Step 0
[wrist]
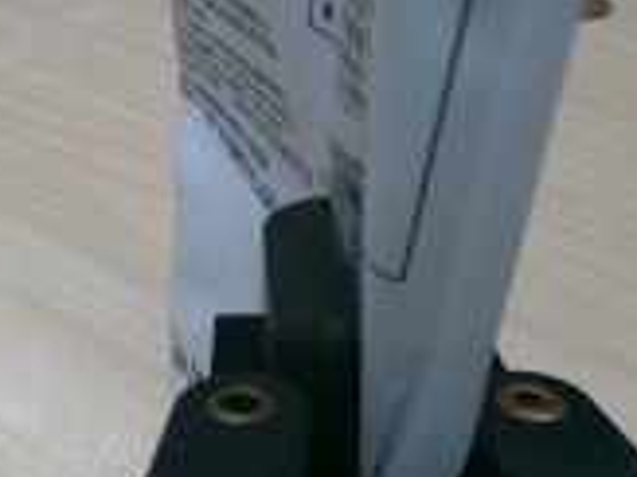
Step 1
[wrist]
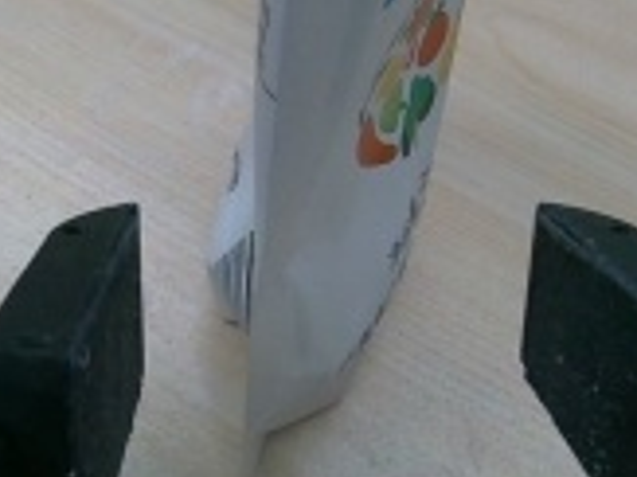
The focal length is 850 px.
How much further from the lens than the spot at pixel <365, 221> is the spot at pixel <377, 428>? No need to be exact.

0.03 metres

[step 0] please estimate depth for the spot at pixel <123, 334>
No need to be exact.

0.25 metres

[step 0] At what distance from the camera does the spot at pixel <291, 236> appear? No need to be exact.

0.10 metres

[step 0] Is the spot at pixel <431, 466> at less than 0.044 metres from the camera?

nope

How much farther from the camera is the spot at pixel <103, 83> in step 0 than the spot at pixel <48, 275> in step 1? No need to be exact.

0.27 metres

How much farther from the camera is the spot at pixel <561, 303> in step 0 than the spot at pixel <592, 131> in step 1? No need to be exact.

0.06 metres

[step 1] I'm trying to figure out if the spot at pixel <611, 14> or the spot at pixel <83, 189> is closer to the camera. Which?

the spot at pixel <83, 189>

